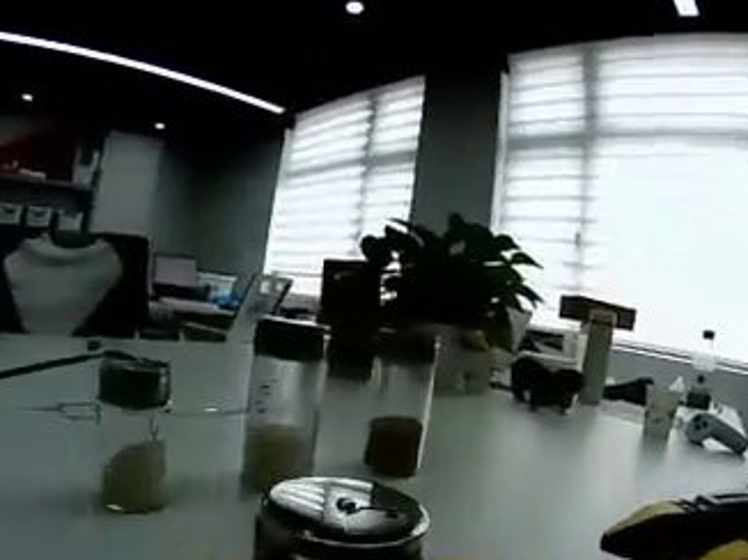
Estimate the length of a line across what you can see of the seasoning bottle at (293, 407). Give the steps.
True size ≈ 4.9 cm
Edge pixels: (249, 403), (320, 410)
Size in pixels = sqrt((320 - 249)^2 + (410 - 403)^2) = 71 px
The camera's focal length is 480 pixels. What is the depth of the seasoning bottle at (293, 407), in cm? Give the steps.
Distance from the camera = focal length * true size / size in pixels = 480 * 4.9 / 71 = 33.1 cm
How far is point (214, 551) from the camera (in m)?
0.237
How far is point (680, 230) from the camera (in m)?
1.840
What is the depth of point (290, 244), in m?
4.132
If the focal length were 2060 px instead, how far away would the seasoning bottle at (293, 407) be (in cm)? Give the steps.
Distance from the camera = focal length * true size / size in pixels = 2060 * 4.9 / 71 = 142.2 cm
